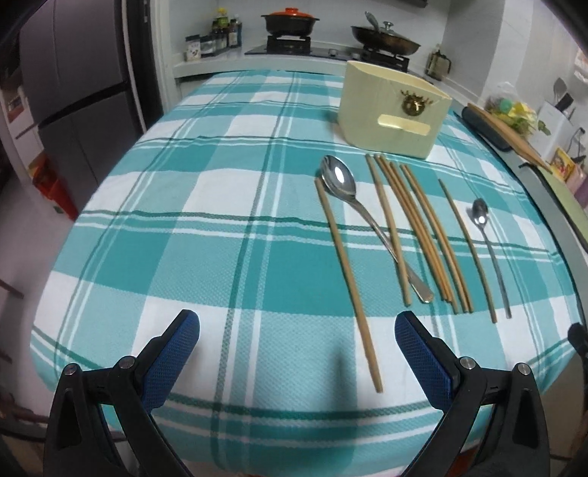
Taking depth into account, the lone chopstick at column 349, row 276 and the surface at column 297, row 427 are 13 centimetres apart.
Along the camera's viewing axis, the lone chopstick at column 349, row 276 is 20 centimetres out.
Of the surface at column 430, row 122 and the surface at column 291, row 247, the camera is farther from the surface at column 430, row 122.
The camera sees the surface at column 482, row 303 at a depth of 18 centimetres.
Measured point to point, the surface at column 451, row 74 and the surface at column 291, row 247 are 136 centimetres apart.
